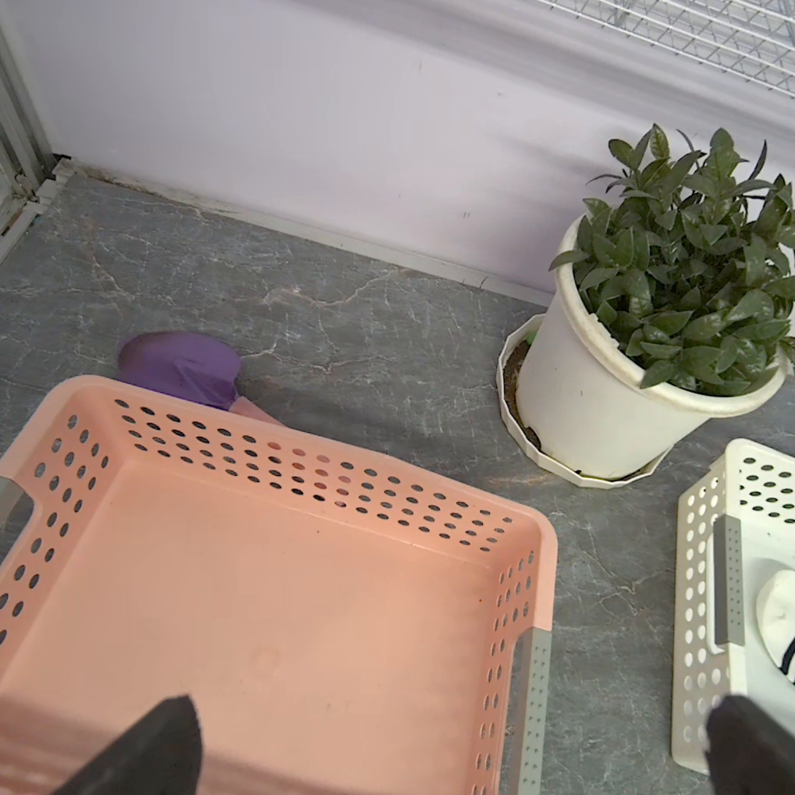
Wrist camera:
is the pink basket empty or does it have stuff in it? The pink basket looks empty.
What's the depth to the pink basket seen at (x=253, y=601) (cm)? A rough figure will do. About 34 cm.
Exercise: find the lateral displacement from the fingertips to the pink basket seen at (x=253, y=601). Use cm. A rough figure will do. Something like 12 cm to the left.
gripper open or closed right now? open, jaws wide apart
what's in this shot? A pink basket and a white basket sit on a grey marbled floor near a leafy plant in a white pot, with a purple object behind the pink basket.
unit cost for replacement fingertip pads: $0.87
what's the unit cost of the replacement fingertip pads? The pads cost $0.87 each.
